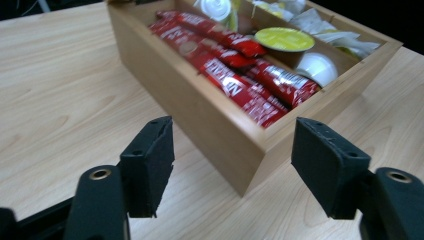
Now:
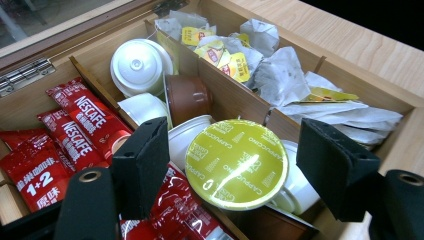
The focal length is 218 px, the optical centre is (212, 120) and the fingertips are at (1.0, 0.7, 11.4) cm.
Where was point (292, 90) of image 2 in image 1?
[313, 28]
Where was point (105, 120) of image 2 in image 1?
[203, 20]
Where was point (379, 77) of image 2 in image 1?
[367, 27]
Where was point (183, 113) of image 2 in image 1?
[244, 31]
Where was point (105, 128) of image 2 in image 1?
[204, 23]
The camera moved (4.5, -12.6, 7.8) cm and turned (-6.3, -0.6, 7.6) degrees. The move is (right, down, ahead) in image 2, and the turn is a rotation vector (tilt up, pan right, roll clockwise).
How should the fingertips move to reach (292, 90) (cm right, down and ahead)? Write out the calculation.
In image 1: (313, 28)
Lens distortion: small
Without the rotation = (313, 28) rotated by (6.3, 0.6, -7.6) degrees = (306, -16)
Shift in y = -16 - 90 = -106 px
Pixels from centre = -16 - 120 = -136 px
Depth = (focal length * move down - pixels from centre * move ahead) / shift = (218 * (-12.6) - (-136) * 7.8) / (-106) = (-2746.8 - (-1060.8)) / (-106) = -1686 / (-106) = 15.9 cm
Right of the camera = (x - centre x) * depth / focal length = (292 - 212) * 15.9 / 218 = 5.8 cm
Down from the camera = (y - centre y) * depth / focal length = (90 - 120) * 15.9 / 218 = -2.2 cm
Offset = (right, down, depth) - fingertips = (5.8, -2.2, 15.9) - (1.0, 0.7, 11.4) = (4.8, -2.9, 4.5) cm
Is that point where the fingertips would close? no
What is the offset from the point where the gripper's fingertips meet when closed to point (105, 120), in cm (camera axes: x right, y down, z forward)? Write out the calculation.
In image 1: (203, 20)
Lens distortion: small
Without the rotation = (203, 20) rotated by (6.3, 0.6, -7.6) degrees = (189, -8)
Shift in y = -8 - 120 = -128 px
Pixels from centre = -8 - 120 = -128 px
Depth = (focal length * move down - pixels from centre * move ahead) / shift = (218 * (-12.6) - (-128) * 7.8) / (-128) = (-2746.8 - (-998.4)) / (-128) = -1748.4 / (-128) = 13.7 cm
Right of the camera = (x - centre x) * depth / focal length = (105 - 212) * 13.7 / 218 = -6.7 cm
Down from the camera = (y - centre y) * depth / focal length = (120 - 120) * 13.7 / 218 = 0.0 cm
Offset = (right, down, depth) - fingertips = (-6.7, 0.0, 13.7) - (1.0, 0.7, 11.4) = (-7.7, -0.7, 2.3) cm
Is that point where the fingertips would close? no
